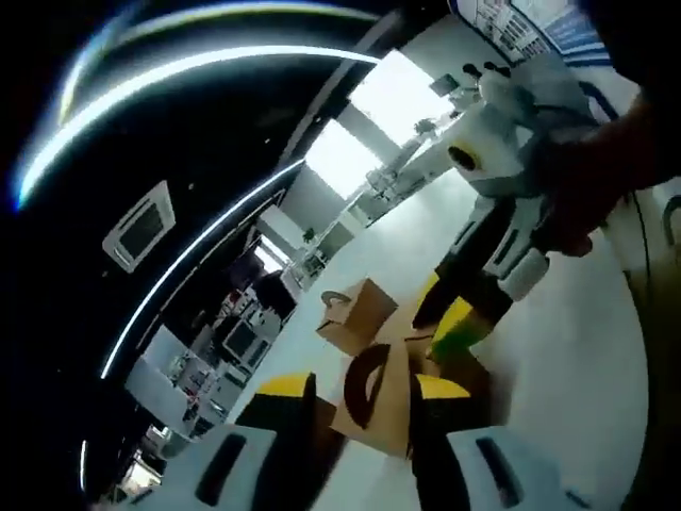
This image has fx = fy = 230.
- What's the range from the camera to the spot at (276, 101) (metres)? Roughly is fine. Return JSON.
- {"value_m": 2.4}
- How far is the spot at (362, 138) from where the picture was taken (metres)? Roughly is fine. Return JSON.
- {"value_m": 4.2}
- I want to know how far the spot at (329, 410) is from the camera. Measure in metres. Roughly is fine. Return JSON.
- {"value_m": 0.3}
